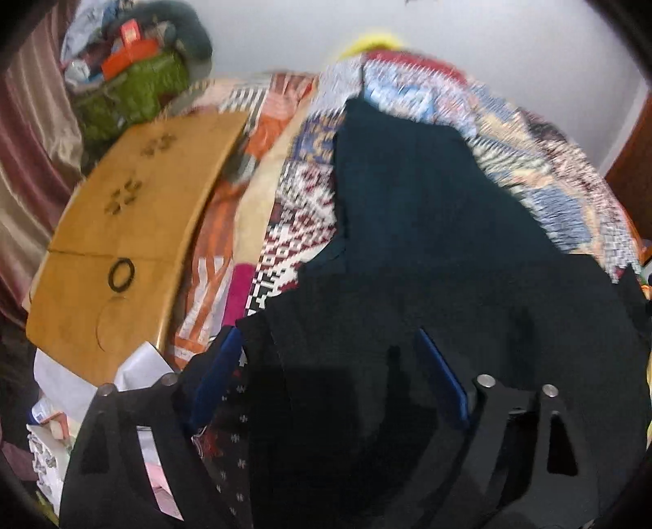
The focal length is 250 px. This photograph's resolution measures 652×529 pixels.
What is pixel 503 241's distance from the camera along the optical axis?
19.6 centimetres

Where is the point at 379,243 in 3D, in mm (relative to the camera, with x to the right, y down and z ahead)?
(44, -16, 213)

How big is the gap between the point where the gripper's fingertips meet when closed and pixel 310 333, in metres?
0.019

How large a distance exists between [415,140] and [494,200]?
126 mm

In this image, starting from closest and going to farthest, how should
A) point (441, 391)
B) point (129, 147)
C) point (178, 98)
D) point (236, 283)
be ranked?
point (441, 391) < point (236, 283) < point (129, 147) < point (178, 98)

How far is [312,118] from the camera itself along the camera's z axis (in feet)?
1.166

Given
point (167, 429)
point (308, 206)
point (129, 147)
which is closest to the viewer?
point (167, 429)

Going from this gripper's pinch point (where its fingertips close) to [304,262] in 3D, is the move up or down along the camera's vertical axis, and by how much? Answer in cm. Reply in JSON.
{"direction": "up", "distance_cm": 3.5}

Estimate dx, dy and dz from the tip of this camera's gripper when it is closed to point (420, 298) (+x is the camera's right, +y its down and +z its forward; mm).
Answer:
(60, -11, 23)

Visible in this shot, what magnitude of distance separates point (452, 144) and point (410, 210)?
160 millimetres

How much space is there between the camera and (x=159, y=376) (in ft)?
0.575

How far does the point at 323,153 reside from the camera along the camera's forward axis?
31.0 centimetres

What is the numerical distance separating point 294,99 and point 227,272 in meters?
0.521

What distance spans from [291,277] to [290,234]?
1.88 inches

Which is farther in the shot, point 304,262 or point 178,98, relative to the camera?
point 178,98

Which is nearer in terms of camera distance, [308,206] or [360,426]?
[360,426]

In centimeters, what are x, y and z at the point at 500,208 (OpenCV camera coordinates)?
(18.9, -5.9, 22.3)

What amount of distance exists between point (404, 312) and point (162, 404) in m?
0.137

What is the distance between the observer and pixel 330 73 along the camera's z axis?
1.357ft

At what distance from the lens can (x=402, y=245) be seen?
21.1 centimetres

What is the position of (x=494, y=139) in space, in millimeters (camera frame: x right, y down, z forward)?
(307, -227, 346)

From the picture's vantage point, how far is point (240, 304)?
0.179 meters

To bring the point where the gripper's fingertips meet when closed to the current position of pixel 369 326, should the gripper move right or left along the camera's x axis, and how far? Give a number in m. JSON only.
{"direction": "right", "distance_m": 0.025}

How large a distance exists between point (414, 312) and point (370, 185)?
0.486 feet

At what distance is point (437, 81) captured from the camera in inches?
14.33

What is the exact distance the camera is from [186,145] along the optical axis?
13.70 inches

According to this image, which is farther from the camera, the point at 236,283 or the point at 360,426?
the point at 236,283
